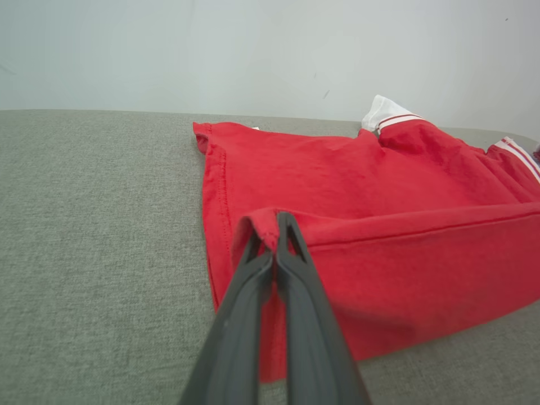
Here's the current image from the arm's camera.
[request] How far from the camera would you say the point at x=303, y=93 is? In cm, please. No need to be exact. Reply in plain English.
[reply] Along the camera's viewing axis, the point at x=303, y=93 is 56 cm out.
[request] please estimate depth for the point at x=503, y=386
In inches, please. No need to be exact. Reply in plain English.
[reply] Looking through the camera, the point at x=503, y=386 is about 5 in away.
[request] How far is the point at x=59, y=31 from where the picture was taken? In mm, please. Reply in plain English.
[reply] The distance from the camera to the point at x=59, y=31 is 414 mm.
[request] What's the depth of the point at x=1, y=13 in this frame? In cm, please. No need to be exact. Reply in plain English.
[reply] Seen from the camera, the point at x=1, y=13 lies at a depth of 38 cm.
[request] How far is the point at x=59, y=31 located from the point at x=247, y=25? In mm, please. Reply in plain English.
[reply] Measured point to point, the point at x=59, y=31 and the point at x=247, y=25 are 298 mm apart.
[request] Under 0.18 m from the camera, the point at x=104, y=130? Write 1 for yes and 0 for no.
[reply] 0
